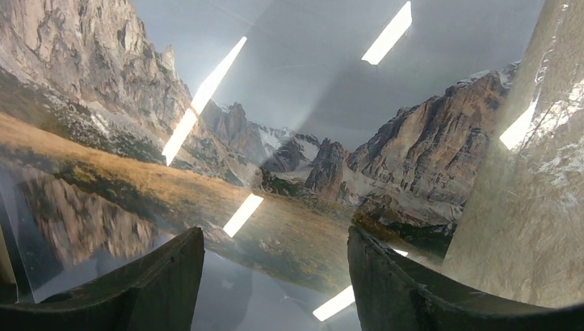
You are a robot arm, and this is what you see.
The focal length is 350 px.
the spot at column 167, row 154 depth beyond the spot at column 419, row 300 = 10.4 cm
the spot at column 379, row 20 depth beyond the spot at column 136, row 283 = 4.2 cm
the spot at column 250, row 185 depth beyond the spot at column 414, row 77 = 4.0 cm
